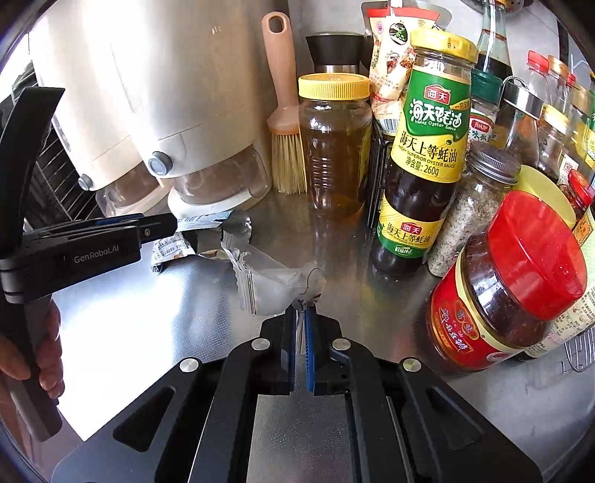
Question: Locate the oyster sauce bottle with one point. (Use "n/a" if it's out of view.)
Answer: (424, 156)

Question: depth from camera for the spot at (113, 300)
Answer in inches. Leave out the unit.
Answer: 7.7

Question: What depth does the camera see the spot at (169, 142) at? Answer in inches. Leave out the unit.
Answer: 6.6

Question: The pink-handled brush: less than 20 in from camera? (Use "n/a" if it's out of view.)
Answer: yes

